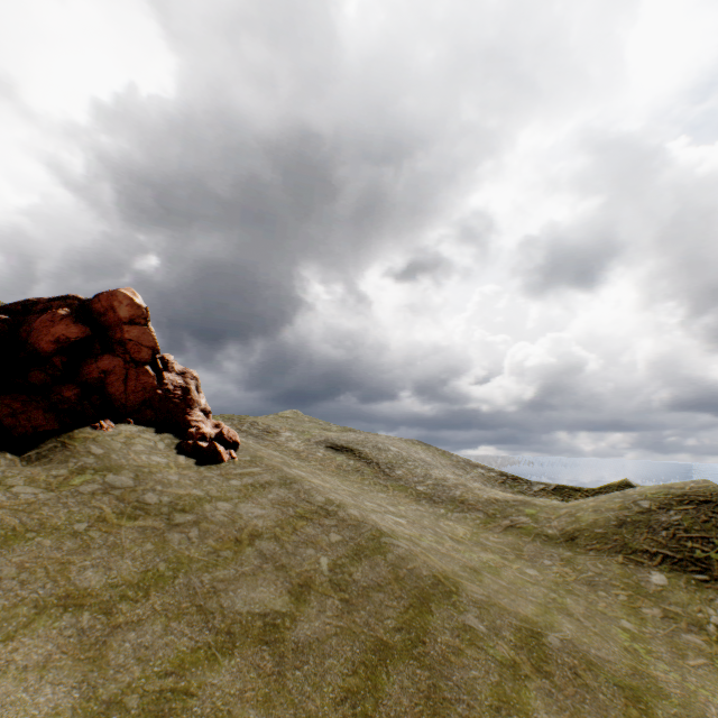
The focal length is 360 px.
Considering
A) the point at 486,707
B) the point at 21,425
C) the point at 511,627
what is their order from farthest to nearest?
the point at 21,425
the point at 511,627
the point at 486,707

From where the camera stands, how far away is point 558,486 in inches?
1994

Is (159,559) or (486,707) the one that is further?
(159,559)

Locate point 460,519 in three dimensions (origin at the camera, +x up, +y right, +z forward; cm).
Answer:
(-1302, 821, 2903)

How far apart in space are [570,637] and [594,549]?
12811 millimetres

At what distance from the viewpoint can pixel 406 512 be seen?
27.1 meters

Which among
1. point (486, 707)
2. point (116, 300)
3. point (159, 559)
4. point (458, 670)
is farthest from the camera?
point (116, 300)

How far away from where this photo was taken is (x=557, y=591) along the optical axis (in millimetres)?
18250

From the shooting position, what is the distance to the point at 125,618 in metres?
9.58

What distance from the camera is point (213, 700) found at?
27.2 feet

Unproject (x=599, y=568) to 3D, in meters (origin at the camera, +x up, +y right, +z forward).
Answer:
(-12.47, 14.34, 21.39)

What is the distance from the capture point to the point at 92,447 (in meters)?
17.1

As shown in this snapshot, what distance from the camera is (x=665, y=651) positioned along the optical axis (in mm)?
14930

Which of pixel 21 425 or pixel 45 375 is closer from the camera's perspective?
pixel 21 425

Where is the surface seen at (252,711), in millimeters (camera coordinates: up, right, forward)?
(-8170, -2455, 8312)

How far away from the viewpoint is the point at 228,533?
1413cm

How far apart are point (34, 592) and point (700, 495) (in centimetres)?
3698

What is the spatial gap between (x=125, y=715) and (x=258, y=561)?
5.72m

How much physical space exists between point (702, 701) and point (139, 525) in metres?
20.3

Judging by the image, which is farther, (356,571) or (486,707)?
(356,571)

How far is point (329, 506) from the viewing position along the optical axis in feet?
58.9

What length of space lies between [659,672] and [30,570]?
21188 millimetres

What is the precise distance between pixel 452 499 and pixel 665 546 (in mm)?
14560
